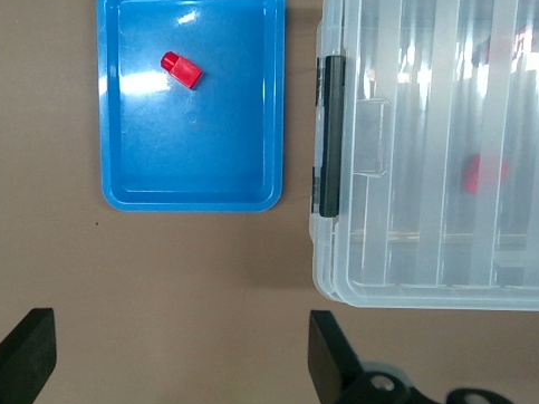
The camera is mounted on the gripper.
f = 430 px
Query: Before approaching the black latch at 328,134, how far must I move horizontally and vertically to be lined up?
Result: Move 6 inches to the right and 3 inches up to align with the black latch at 328,134.
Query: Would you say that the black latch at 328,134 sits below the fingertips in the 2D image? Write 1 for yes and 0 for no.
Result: 0.
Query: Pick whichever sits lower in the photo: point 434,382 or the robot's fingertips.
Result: Point 434,382 is lower in the photo.
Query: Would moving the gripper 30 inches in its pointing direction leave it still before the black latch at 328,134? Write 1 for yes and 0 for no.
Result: 0
